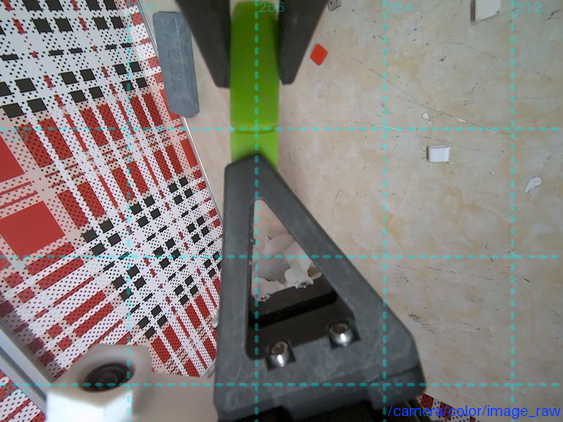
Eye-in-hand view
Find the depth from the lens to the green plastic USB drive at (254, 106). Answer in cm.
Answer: 8.8
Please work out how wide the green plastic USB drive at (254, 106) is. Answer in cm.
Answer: 1.7
